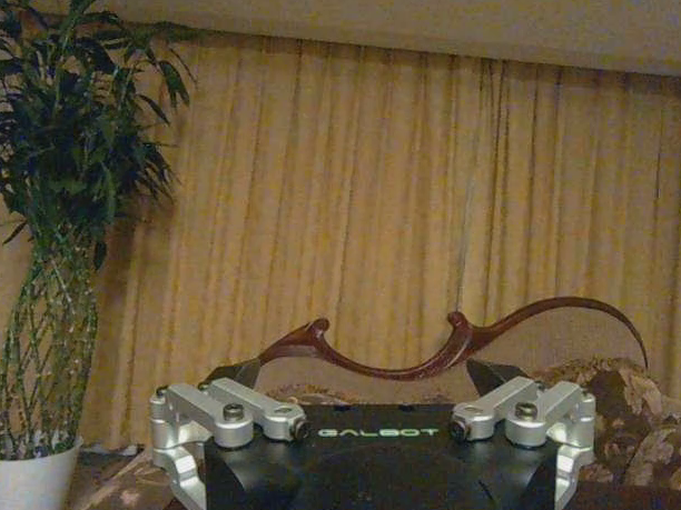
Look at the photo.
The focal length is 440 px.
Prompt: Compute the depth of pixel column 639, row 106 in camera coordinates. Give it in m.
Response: Approximately 2.41 metres.

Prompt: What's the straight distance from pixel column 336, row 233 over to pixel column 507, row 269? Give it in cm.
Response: Approximately 93 centimetres.

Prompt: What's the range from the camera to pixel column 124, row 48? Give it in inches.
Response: Approximately 82 inches.

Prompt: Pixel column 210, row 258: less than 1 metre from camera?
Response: No.

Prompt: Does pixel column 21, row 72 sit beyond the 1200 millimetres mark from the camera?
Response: Yes.

